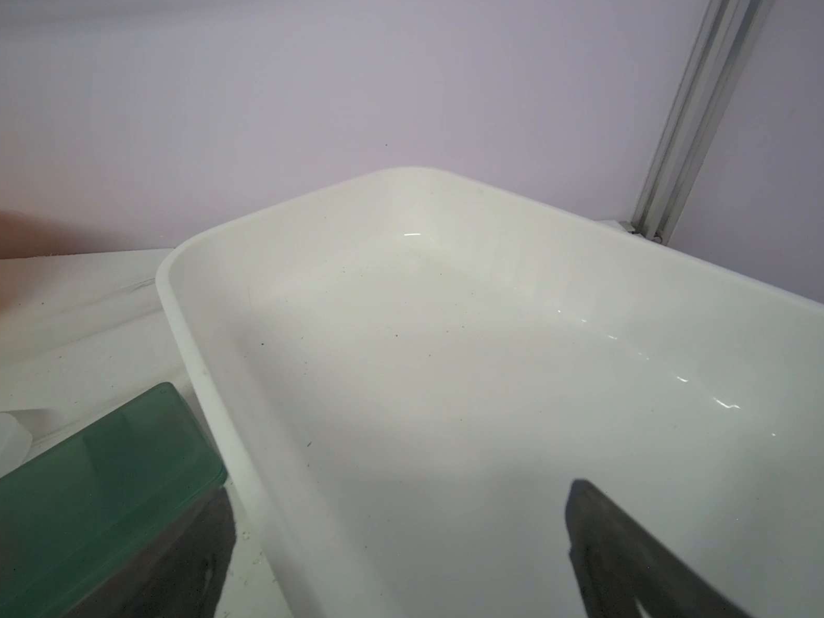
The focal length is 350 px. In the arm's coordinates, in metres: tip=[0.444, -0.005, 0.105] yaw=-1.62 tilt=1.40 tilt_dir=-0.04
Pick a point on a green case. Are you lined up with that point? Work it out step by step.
Green case: at (64, 511)
Spot straight below the gripper: (407, 610)
Gap right in the image ≈ -0.174 m
Gap up in the image ≈ 0.038 m
Image right, in the arm's axes = (cos(yaw), sin(yaw)) = (cos(-1.62), sin(-1.62)) = (-0.049, -0.999)
Image up, in the arm's axes = (-sin(yaw), cos(yaw)) = (0.999, -0.049)
Move = gap right · image right + gap up · image up = -0.174 · (-0.049, -0.999) + 0.038 · (0.999, -0.049) = (0.046, 0.172) m
Target = tip + move = (0.444, -0.005) + (0.046, 0.172) = (0.490, 0.167) m
Length of the move = √(0.046² + 0.172²) = 0.178 m
Lined up (within 0.02 m)? 0.178 ≥ 0.02, so no
